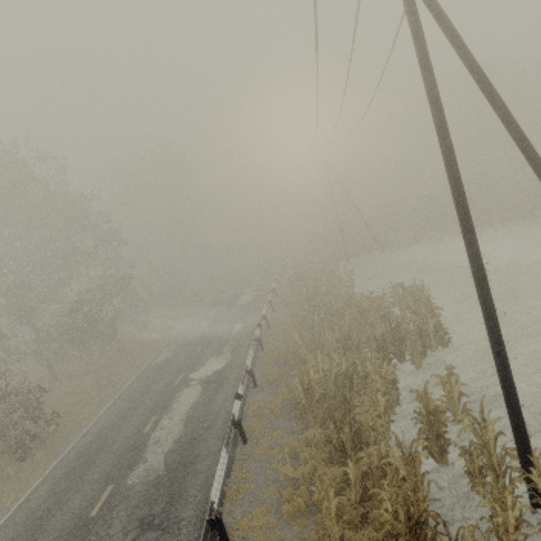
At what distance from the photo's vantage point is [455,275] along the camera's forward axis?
31684 millimetres

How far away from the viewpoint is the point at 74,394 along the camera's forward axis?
1192 inches

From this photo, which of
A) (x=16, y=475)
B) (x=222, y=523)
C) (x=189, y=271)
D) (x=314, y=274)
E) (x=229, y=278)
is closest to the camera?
(x=222, y=523)

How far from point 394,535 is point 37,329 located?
103 feet

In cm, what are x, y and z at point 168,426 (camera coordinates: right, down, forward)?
(-380, 585, 1954)

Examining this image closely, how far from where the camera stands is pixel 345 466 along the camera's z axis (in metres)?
12.5

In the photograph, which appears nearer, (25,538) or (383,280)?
(25,538)

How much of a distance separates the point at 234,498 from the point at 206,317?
92.2 ft

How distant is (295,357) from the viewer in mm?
22876

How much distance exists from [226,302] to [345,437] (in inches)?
1338

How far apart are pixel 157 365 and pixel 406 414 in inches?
727

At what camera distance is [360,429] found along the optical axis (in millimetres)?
12326

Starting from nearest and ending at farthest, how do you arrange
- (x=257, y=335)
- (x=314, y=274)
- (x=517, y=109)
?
(x=257, y=335), (x=314, y=274), (x=517, y=109)

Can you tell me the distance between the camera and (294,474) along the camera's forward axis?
41.7 ft

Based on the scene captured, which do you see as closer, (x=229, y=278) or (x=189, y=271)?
(x=229, y=278)

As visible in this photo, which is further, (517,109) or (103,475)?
(517,109)

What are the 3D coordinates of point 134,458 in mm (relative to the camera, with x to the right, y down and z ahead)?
(-4517, 6294, 17573)
